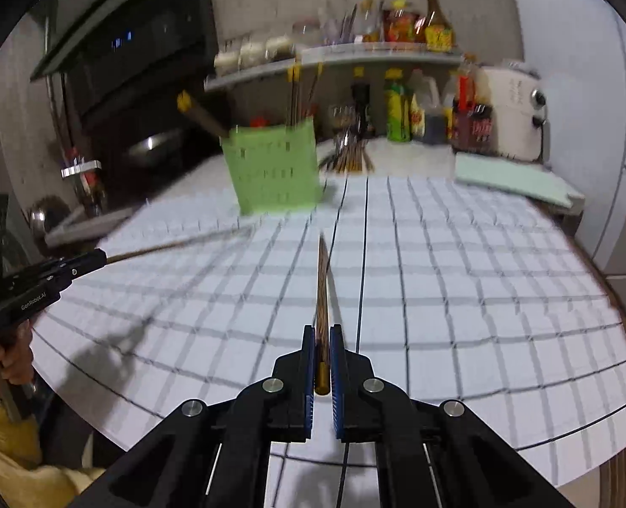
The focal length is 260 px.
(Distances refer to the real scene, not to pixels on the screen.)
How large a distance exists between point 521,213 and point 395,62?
60.0 centimetres

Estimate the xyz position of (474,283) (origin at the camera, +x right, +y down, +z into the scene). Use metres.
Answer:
(0.162, 0.028, 0.226)

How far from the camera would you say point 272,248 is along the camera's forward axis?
12.94 inches

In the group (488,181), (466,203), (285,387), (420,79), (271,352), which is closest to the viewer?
(285,387)

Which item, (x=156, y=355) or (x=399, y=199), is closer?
(x=156, y=355)

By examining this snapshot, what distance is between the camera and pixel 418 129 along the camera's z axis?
0.681m

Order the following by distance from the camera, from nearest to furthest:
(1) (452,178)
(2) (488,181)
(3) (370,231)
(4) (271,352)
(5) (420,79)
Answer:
(4) (271,352), (3) (370,231), (2) (488,181), (1) (452,178), (5) (420,79)

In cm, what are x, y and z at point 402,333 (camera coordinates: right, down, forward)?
(7.3, 6.5, 19.8)

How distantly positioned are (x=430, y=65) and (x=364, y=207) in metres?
0.608

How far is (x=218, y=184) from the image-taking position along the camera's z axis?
24.14 inches

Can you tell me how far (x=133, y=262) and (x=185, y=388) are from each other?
0.937ft

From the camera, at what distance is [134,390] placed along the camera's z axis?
17.7 cm

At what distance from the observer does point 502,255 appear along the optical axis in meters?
0.254

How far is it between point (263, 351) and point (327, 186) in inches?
13.79

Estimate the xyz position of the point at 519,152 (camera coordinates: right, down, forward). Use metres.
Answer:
(0.584, -0.303, 0.529)

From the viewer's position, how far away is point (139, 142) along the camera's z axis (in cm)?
89.9

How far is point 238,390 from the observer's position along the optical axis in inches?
6.95

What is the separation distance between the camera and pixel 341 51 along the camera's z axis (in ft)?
1.877

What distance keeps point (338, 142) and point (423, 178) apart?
0.335 metres

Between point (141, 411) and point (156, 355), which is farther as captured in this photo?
point (156, 355)

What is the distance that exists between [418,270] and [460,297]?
0.055 meters

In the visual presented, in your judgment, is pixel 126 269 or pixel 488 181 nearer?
pixel 126 269

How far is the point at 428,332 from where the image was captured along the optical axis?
0.193m
